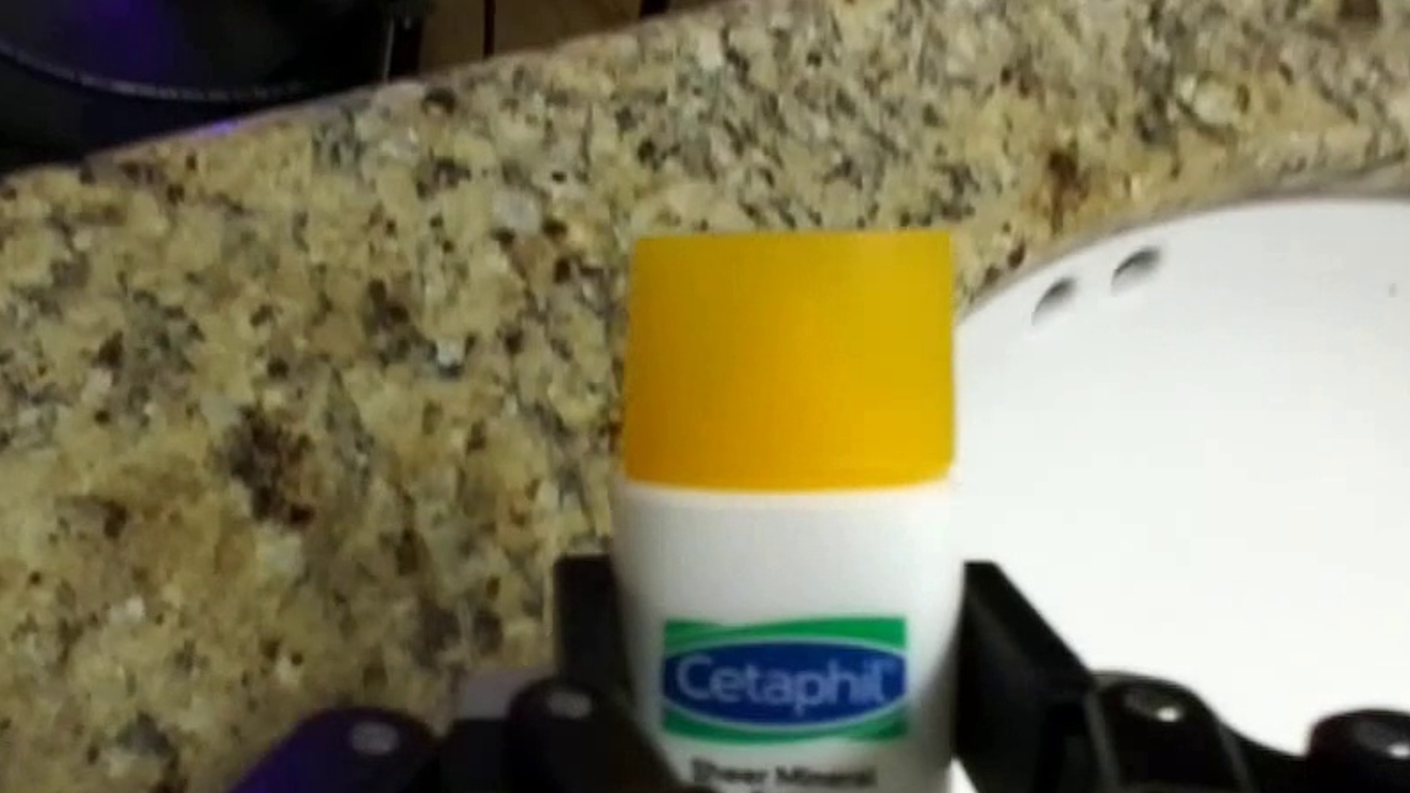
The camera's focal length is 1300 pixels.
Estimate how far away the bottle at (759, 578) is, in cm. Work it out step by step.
Physical size ≈ 3.9 cm
Edges: (617, 578), (962, 578)
Size in the image = 962 - 617 = 345 px
Distance from the camera = focal length * physical size / size in the image = 1300 * 3.9 / 345 = 14.7 cm
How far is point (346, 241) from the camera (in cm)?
28.2
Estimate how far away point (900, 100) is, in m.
0.328
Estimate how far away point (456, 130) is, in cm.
30.0
